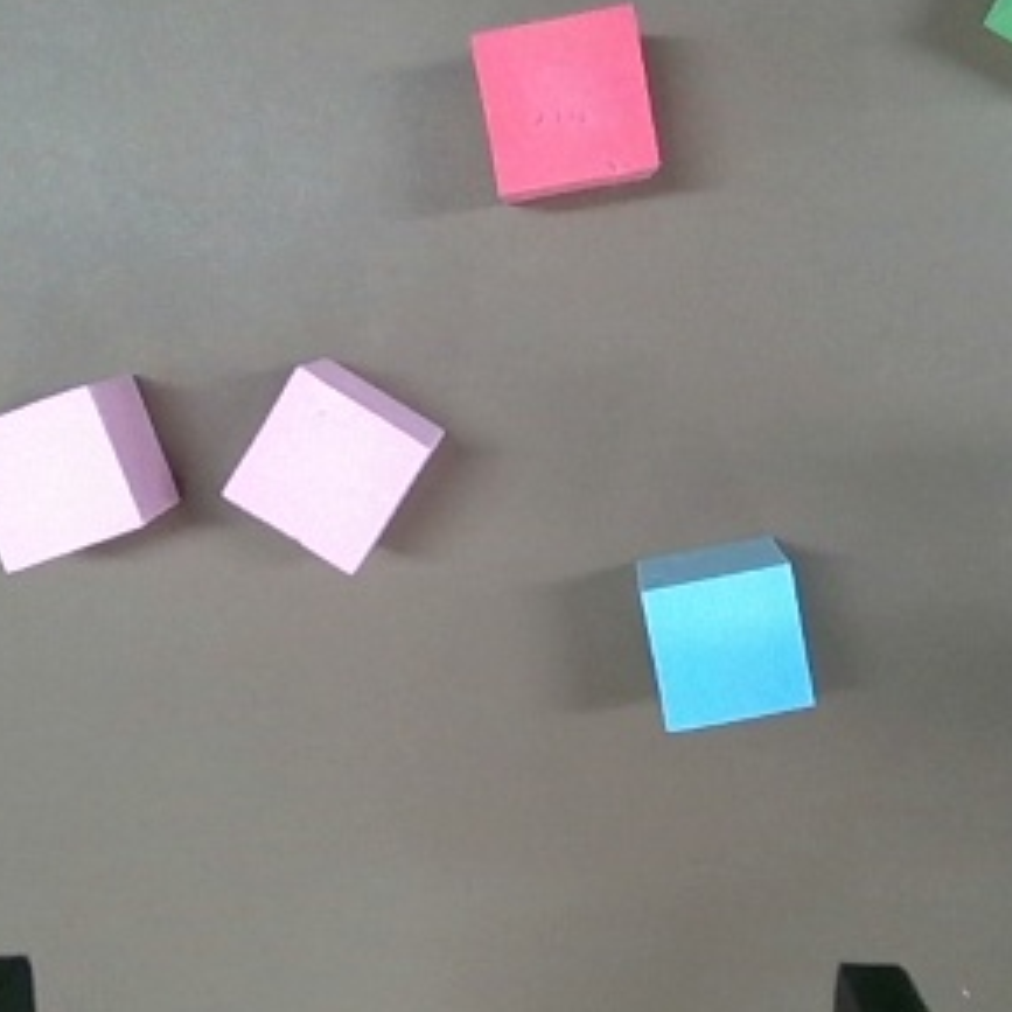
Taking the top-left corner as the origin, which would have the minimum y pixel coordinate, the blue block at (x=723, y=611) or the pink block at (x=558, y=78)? The pink block.
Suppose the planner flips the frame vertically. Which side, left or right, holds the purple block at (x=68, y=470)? Left.
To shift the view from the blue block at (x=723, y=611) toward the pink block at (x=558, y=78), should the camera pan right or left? Left.
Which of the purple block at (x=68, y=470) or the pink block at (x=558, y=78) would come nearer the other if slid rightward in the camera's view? The purple block.
